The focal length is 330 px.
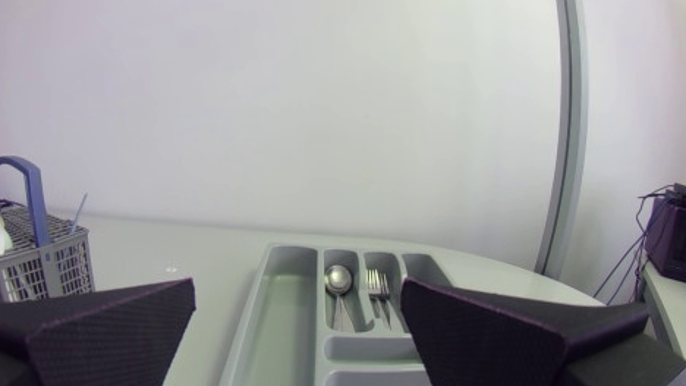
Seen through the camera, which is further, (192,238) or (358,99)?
(358,99)

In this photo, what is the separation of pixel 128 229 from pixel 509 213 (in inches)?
39.63

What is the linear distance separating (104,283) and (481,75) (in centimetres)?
94.8

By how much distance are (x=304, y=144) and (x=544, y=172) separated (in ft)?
2.288

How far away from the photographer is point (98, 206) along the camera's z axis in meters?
0.745

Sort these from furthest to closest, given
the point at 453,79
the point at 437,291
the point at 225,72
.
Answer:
the point at 453,79 → the point at 225,72 → the point at 437,291

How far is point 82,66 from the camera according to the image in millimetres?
664

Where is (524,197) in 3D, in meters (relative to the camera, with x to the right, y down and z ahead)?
(0.526, 0.009, 0.865)

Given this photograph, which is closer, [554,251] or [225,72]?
[554,251]

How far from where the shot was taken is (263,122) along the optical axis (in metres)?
0.757

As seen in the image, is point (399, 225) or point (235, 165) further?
point (399, 225)

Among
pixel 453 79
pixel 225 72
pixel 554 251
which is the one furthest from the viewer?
pixel 453 79

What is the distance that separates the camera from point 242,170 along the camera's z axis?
2.538 feet

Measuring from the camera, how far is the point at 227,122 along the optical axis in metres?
0.748

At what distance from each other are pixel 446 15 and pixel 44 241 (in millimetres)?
923

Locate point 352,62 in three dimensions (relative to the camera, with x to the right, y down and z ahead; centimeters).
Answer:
(2.8, -30.9, 75.2)

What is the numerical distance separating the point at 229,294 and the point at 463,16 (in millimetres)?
843

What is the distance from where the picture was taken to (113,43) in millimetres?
666

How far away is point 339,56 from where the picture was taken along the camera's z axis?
0.746m

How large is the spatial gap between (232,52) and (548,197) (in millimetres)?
964

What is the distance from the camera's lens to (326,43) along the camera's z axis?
73.7 centimetres

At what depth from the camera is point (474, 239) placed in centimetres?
87.2

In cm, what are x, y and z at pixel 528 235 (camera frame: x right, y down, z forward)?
(56.3, 12.2, 89.1)
